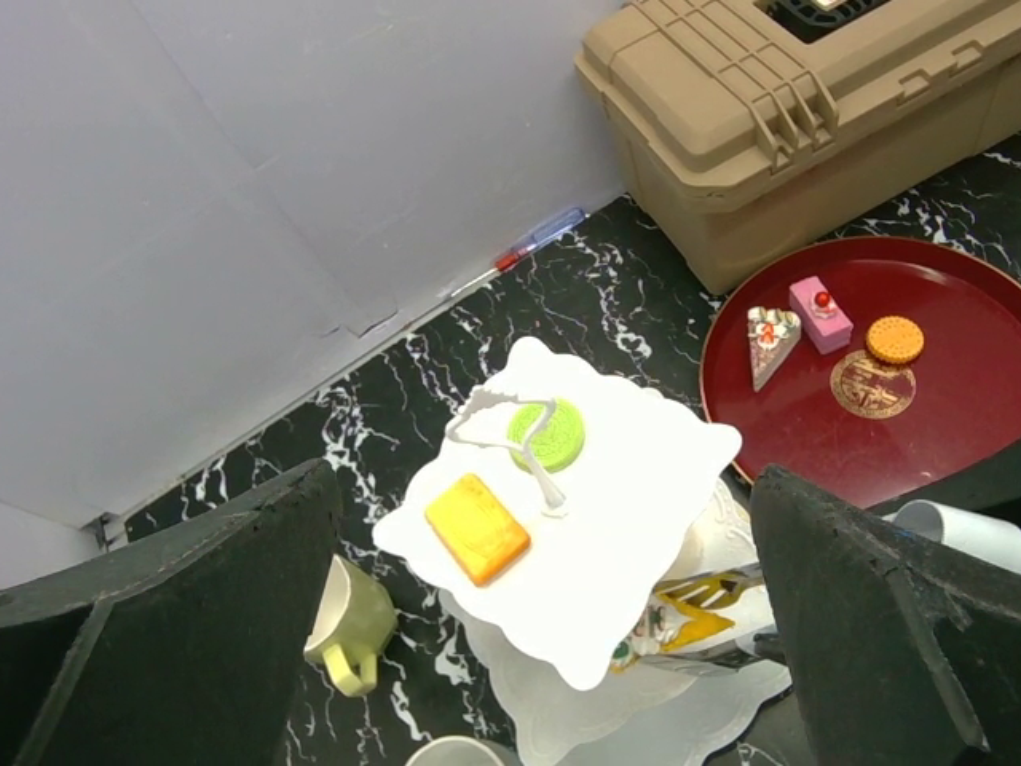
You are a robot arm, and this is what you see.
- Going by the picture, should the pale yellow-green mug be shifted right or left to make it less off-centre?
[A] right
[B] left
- A
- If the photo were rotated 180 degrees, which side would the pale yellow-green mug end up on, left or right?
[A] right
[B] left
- A
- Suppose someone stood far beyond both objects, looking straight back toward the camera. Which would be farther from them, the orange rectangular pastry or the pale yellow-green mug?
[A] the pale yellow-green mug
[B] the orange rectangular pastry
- B
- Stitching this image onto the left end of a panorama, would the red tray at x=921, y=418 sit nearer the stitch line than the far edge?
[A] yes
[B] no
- A
